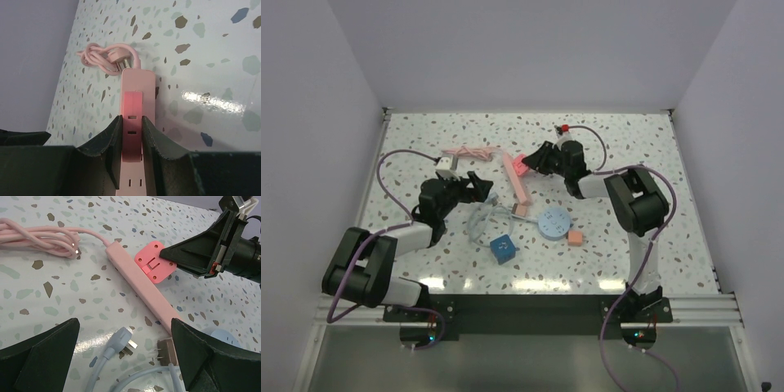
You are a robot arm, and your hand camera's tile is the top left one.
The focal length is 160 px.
From the strip at <138, 82> to the square coral-red plug at <132, 104> it is 6.7 cm.
The vector from the surface at <233, 122> to the surface at <140, 82> has a length of 10.9 cm.
Relative to the camera, the square coral-red plug at <132, 104> sits at a depth of 14.1 cm.
When the strip at <138, 82> and the surface at <45, 53> are compared by camera distance, the farther is the surface at <45, 53>.
Between the surface at <233, 122> and the surface at <59, 131>, the more distant from the lens is the surface at <59, 131>.
From where the picture was taken, the surface at <63, 183> is about 3.6 cm away.
